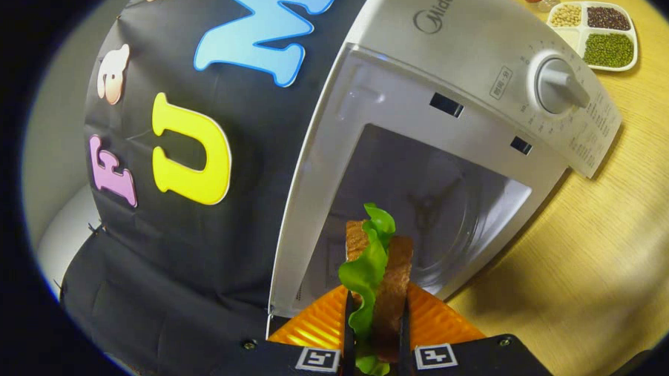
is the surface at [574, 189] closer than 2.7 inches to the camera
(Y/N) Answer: N
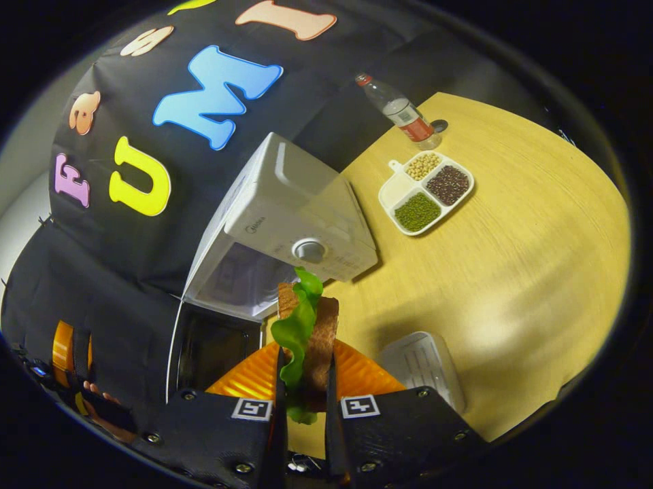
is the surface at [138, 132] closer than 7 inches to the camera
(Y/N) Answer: N
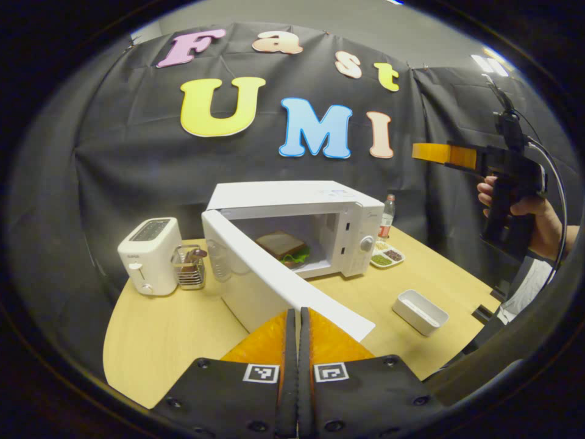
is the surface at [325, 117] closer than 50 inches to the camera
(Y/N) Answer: Y
